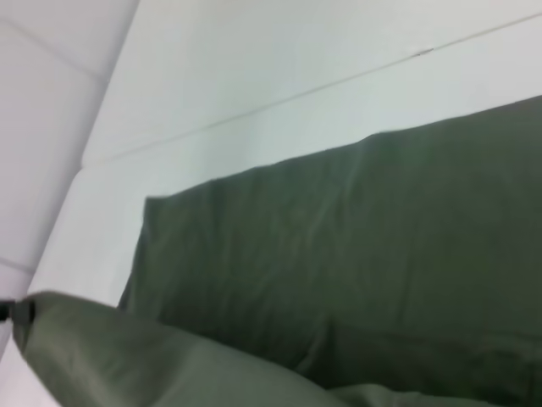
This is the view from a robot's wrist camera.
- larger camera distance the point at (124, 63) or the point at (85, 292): the point at (124, 63)
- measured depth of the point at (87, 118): 1.03m
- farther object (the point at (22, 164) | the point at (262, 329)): the point at (22, 164)
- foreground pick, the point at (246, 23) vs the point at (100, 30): the point at (246, 23)
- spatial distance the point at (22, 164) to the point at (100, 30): 0.32m
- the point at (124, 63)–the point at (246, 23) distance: 0.38m
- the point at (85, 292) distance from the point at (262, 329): 0.41m
